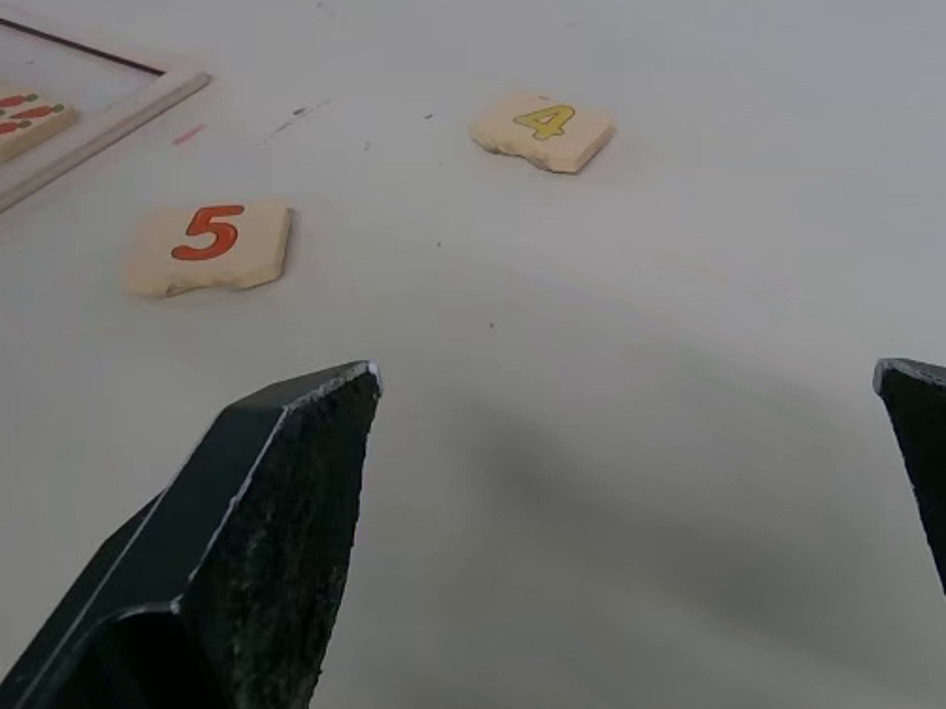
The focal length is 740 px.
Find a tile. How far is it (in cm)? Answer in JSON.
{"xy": [554, 134], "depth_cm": 21.2}
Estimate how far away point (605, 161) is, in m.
0.21
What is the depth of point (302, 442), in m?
0.08
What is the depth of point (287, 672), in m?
0.07
